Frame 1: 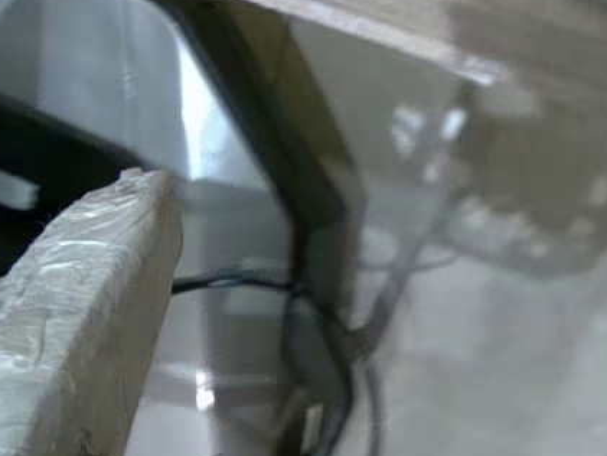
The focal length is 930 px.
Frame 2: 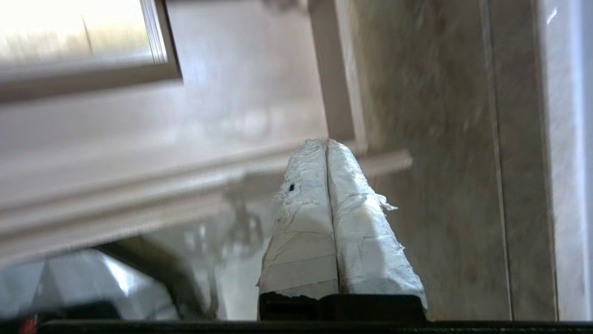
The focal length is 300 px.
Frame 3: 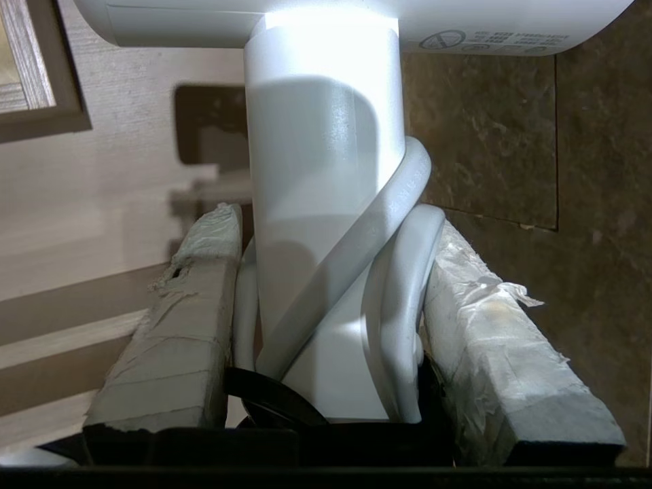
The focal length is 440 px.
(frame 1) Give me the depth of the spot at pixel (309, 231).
600 mm.
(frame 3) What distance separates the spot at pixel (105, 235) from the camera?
427 mm.
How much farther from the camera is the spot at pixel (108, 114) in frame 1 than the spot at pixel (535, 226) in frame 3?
140 mm.
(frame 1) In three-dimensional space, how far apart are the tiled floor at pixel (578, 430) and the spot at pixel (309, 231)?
401 mm.
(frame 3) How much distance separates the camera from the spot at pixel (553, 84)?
367 mm.
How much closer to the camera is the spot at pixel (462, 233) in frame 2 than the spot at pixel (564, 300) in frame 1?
320 mm.
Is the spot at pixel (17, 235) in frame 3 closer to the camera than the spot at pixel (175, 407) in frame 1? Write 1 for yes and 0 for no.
1
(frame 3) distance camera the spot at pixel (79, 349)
326 mm.
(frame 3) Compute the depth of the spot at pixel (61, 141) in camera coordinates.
393 mm.
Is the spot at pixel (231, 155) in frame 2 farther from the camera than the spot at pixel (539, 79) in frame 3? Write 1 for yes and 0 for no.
1
